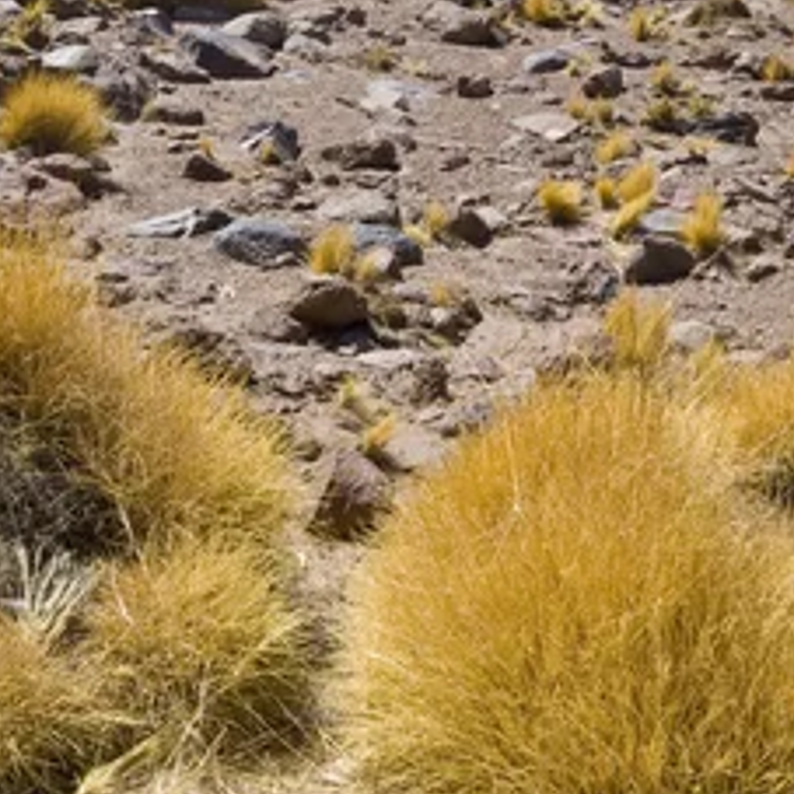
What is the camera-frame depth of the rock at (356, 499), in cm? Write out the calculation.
Opposite edges: (362, 450), (327, 537)
Real span across the line of sight ~ 22.6 cm
Span in pixels = sqrt((362 - 327)**2 + (537 - 450)**2) = 94 px
Focal length ~ 1640 px
Distance from the camera = focal length * real span / span in pixels = 1640 * 22.6 / 94 = 394.3 cm
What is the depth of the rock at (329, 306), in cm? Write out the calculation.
Opposite edges: (288, 309), (370, 310)
Real span across the line of sight ~ 26.4 cm
Span in pixels = sqrt((370 - 288)**2 + (310 - 309)**2) = 82 px
Distance from the camera = focal length * real span / span in pixels = 1640 * 26.4 / 82 = 528.0 cm
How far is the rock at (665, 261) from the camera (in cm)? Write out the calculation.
Opposite edges: (626, 264), (697, 264)
Real span across the line of sight ~ 26.7 cm
Span in pixels = 697 - 626 = 71 px
Distance from the camera = focal length * real span / span in pixels = 1640 * 26.7 / 71 = 616.7 cm
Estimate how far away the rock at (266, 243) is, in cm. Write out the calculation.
Opposite edges: (214, 235), (307, 252)
Real span across the line of sight ~ 33.9 cm
Span in pixels = sqrt((307 - 214)**2 + (252 - 235)**2) = 95 px
Distance from the camera = focal length * real span / span in pixels = 1640 * 33.9 / 95 = 585.2 cm
